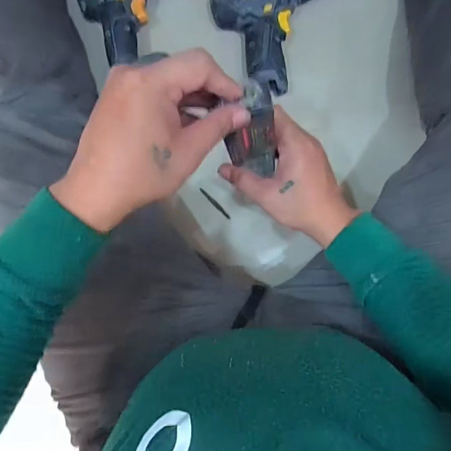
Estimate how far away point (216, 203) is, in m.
0.569
